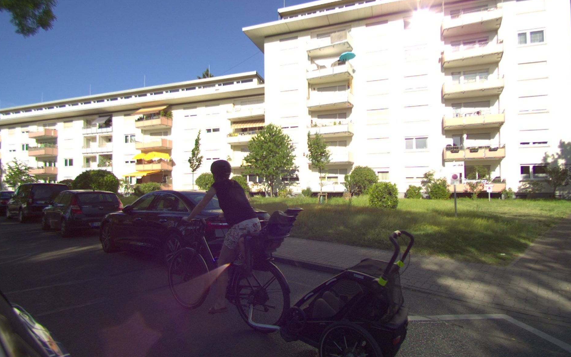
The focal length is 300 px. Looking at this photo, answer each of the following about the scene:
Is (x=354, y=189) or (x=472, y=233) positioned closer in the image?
(x=472, y=233)

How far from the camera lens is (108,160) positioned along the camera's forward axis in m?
44.5

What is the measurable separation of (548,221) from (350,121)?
20512 millimetres

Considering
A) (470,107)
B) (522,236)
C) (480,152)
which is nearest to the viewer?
(522,236)

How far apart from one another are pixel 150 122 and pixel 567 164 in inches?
1675

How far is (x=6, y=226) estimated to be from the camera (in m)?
14.3

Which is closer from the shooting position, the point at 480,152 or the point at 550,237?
the point at 550,237

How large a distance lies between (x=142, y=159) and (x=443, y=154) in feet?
113

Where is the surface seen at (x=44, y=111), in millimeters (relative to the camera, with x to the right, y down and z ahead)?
(-38963, -10521, 48354)

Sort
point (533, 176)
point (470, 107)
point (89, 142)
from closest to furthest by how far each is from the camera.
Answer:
point (470, 107)
point (533, 176)
point (89, 142)

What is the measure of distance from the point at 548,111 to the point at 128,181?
42.6 meters

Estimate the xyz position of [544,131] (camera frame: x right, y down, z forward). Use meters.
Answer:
(21.24, -3.77, 25.30)

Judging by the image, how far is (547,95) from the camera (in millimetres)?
25246

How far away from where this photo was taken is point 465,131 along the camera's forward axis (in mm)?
26892

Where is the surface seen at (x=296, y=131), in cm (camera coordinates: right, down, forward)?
(120, -487, 3218)

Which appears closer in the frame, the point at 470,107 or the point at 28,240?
the point at 28,240

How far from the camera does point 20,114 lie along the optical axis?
165ft

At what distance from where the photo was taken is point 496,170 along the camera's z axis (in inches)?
1041

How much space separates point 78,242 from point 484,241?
1103 cm

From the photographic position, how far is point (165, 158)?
3999 cm

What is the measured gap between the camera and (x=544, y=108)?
25.3 meters

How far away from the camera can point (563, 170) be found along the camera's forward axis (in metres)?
24.8

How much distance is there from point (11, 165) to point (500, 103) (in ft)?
223
